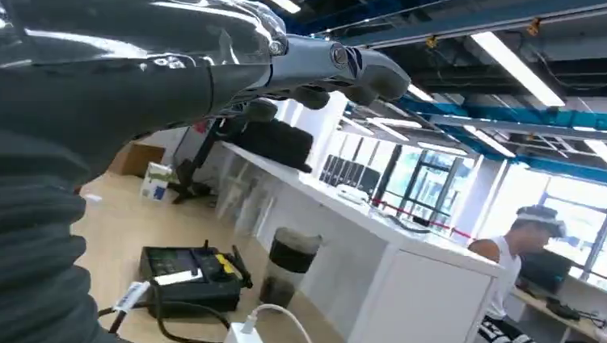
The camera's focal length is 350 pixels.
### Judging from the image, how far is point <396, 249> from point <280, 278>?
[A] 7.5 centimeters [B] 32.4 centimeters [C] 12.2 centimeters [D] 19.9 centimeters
B

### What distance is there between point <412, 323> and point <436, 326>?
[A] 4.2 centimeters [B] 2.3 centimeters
A

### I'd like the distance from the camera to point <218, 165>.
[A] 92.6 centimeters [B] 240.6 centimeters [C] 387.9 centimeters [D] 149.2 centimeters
D

